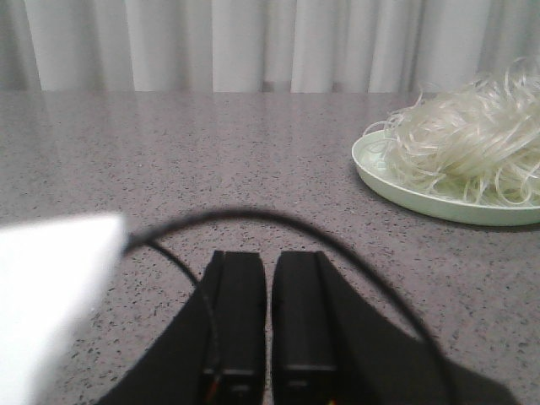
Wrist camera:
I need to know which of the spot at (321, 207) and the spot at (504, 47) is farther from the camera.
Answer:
the spot at (504, 47)
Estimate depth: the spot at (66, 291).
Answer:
about 0.09 m
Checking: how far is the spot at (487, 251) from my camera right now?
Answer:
about 0.27 m
